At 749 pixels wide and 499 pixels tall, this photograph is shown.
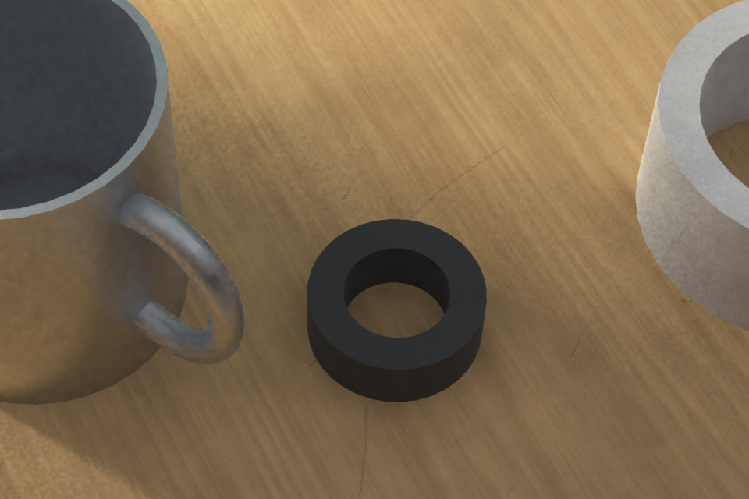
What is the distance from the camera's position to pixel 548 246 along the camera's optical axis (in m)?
0.584

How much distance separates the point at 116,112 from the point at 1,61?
1.46 inches

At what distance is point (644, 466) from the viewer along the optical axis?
54.1cm

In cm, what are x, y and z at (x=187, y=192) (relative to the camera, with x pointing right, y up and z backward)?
(-6.0, 1.8, -59.2)

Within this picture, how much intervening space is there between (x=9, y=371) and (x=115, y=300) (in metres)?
0.041

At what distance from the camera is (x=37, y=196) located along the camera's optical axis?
585 mm

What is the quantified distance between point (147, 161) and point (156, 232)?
2.0cm

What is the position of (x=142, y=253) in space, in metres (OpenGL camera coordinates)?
(-0.065, -0.001, -0.514)

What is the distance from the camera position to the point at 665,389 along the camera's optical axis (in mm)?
556

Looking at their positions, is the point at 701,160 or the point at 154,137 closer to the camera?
the point at 154,137

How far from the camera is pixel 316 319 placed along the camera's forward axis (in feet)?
1.785

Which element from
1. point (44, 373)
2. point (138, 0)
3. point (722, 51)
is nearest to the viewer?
point (44, 373)

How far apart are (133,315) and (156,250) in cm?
2.2

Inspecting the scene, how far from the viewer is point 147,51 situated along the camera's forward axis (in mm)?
509

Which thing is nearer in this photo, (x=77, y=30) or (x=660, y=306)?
(x=77, y=30)

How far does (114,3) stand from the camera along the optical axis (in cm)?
51.2

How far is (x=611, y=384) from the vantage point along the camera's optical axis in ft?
1.824
